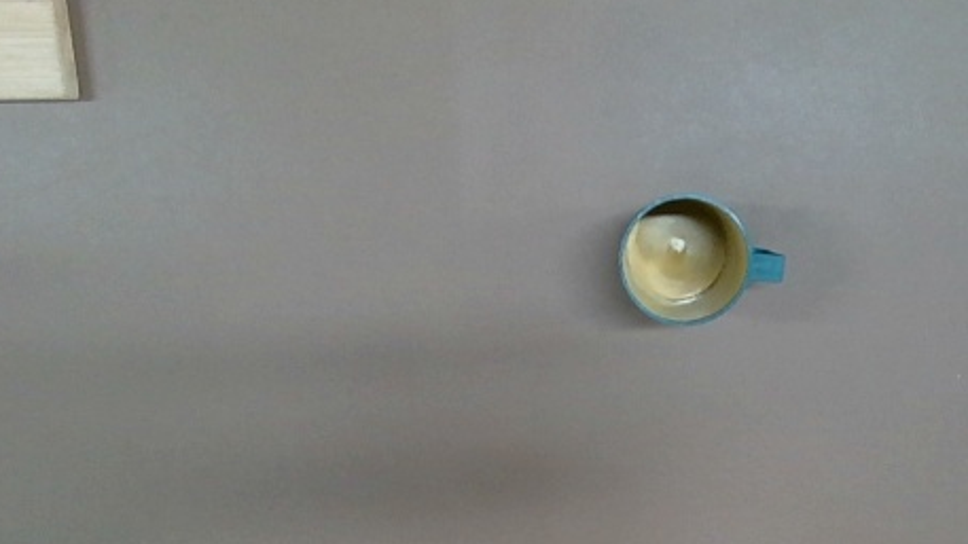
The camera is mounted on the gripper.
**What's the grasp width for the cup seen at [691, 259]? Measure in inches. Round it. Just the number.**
4

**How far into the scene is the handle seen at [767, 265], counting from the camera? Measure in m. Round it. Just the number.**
0.54

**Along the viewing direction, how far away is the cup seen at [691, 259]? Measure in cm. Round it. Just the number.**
60

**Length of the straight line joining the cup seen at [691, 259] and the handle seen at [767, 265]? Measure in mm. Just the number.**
80

